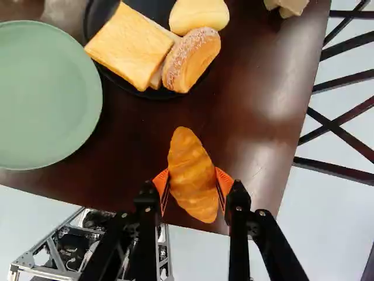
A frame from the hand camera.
Compare the bare green plate at x=43, y=99 with the golden-brown croissant at x=192, y=170: which one is closer to the camera?
a) the golden-brown croissant
b) the bare green plate

a

Please tell me the depth of the sugared bun at x=191, y=60 as seen from the camera.
a) 23.5 cm
b) 16.4 cm

a

Is the sugared bun at x=191, y=60 more than 5 cm in width?
a) Yes
b) No

a

Tell me the actual length of the sugared bun at x=191, y=60.
a) 12.8 cm
b) 23.9 cm
c) 6.9 cm
d) 44.7 cm

a

I'd like the distance from the camera to the black plate at x=107, y=71.
a) 41.6 cm
b) 24.9 cm

b

